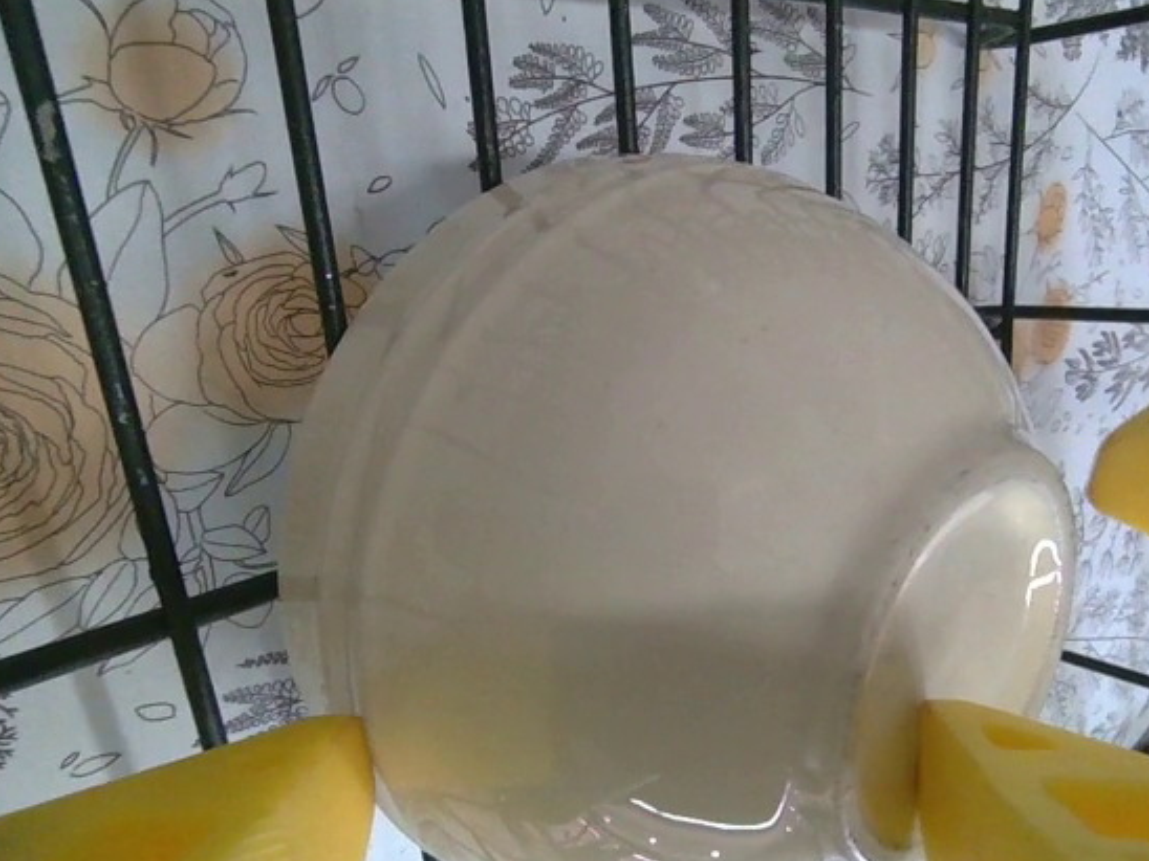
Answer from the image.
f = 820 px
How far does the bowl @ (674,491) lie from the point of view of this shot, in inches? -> 3.2
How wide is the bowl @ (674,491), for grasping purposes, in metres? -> 0.082
